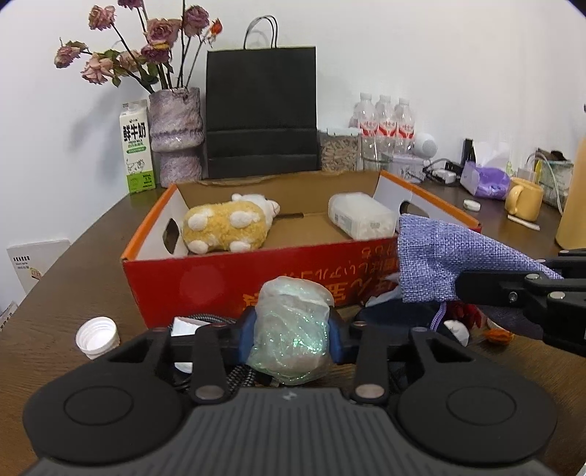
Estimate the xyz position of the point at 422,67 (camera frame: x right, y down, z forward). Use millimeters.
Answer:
(398, -542, 635)

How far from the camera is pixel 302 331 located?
0.120m

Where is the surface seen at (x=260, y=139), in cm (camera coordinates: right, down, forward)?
(-7.1, -24.1, 59.1)

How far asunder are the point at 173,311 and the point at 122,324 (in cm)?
6.9

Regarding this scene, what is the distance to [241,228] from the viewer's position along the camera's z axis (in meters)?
0.296

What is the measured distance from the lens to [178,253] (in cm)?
28.8

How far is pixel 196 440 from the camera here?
4.1 cm

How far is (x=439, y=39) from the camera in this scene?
58.8 centimetres

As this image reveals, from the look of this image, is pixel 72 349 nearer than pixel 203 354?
No

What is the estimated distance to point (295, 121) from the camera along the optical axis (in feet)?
1.904

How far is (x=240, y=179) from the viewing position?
0.389 meters

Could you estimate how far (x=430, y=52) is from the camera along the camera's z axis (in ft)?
2.007

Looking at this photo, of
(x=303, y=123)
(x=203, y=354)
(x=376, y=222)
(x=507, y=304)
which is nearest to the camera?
(x=203, y=354)

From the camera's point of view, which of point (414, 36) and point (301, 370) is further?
point (414, 36)

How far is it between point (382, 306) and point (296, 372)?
110mm

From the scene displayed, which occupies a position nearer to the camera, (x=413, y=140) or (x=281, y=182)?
(x=281, y=182)

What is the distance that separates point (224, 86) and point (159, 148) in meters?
0.206

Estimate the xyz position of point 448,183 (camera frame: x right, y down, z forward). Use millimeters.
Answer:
(443, -173, 669)

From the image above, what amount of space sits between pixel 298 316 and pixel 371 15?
33.06 inches

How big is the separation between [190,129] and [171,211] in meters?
0.344

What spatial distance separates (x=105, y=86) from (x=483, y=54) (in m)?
1.232

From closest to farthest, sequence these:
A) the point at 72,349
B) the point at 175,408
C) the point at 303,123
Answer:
1. the point at 175,408
2. the point at 72,349
3. the point at 303,123

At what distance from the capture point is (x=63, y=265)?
299mm
